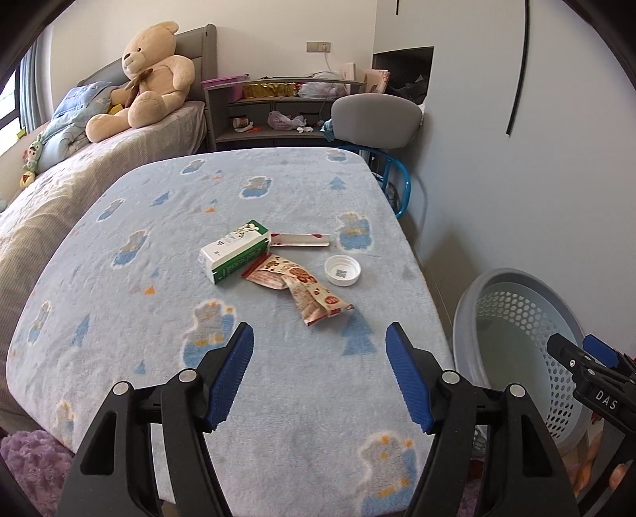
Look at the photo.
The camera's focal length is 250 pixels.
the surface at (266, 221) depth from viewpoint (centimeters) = 34.6
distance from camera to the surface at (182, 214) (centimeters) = 35.9
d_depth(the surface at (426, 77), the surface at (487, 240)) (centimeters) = 56.9
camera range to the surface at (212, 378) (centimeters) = 7.4
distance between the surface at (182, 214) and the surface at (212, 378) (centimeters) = 36.9
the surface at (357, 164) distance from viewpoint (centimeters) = 51.0
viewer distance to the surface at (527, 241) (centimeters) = 37.8
